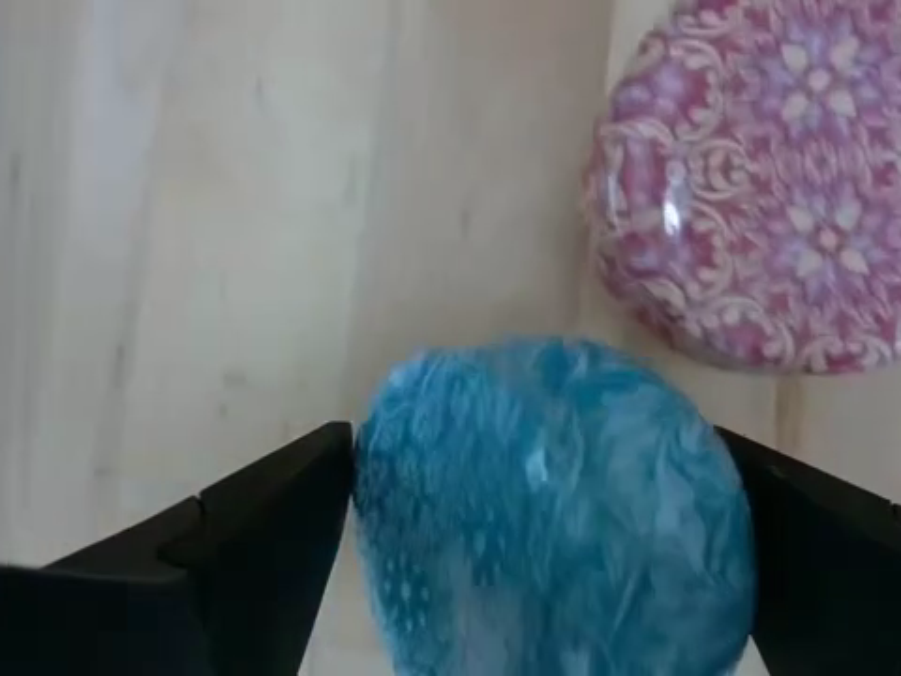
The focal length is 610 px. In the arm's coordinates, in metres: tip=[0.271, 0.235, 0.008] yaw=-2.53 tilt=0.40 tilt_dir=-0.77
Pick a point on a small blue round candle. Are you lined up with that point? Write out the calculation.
Small blue round candle: at (550, 498)
Going straight down, the gripper lands at: (519, 450)
Offset right in the image ~ 0.003 m
Offset up in the image ~ -0.002 m
Image right, in the arm's axes = (cos(yaw), sin(yaw)) = (cos(-2.53), sin(-2.53)) = (-0.819, -0.574)
Image up, in the arm's axes = (-sin(yaw), cos(yaw)) = (0.574, -0.819)
Move = offset right * image right + offset up * image up = 0.003 * (-0.819, -0.574) + (-0.002) * (0.574, -0.819) = (-0.004, 0.000) m
New position = tip + move = (0.271, 0.235) + (-0.004, 0.000) = (0.267, 0.235) m
Distance to move = sqrt((-0.004)**2 + 0.000**2) = 0.004 m
Lined up (within 0.02 m)? 0.004 < 0.02, so yes
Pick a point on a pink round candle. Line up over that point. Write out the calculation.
Pink round candle: at (804, 179)
Going straight down, the gripper lands at: (519, 450)
Offset right in the image ~ 0.041 m
Offset up in the image ~ 0.041 m
Image right, in the arm's axes = (cos(yaw), sin(yaw)) = (cos(-2.53), sin(-2.53)) = (-0.819, -0.574)
Image up, in the arm's axes = (-sin(yaw), cos(yaw)) = (0.574, -0.819)
Move = offset right * image right + offset up * image up = 0.041 * (-0.819, -0.574) + 0.041 * (0.574, -0.819) = (-0.010, -0.057) m
New position = tip + move = (0.271, 0.235) + (-0.010, -0.057) = (0.261, 0.178) m
Distance to move = sqrt((-0.010)**2 + (-0.057)**2) = 0.058 m
Already lined up (within 0.02 m)? 0.058 >= 0.02, so no
